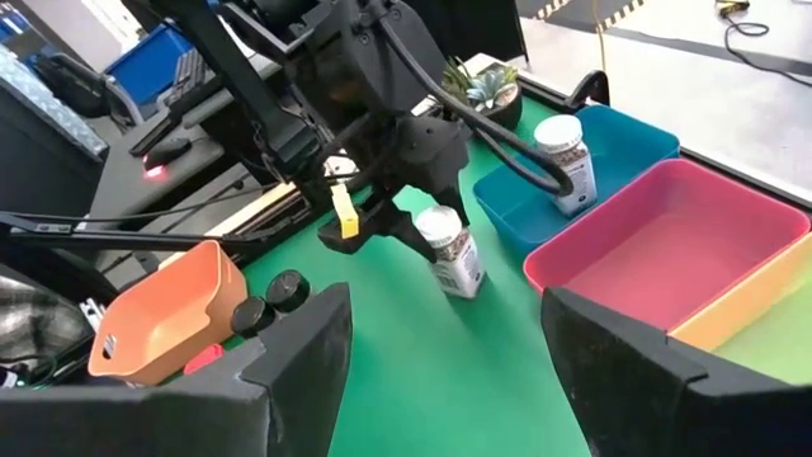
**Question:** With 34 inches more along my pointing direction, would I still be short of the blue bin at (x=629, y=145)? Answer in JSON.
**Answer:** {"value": false}

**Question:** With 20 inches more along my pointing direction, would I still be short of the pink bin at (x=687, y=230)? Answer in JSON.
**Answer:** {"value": false}

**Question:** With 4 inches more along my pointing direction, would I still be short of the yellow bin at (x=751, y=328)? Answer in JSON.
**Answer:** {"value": true}

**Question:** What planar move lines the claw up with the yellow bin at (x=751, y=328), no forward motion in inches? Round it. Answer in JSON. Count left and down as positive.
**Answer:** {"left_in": -10, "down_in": 5}

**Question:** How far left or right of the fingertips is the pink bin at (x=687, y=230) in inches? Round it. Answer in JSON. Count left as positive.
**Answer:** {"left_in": -10}

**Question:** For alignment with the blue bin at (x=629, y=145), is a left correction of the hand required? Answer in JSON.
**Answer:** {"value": false}

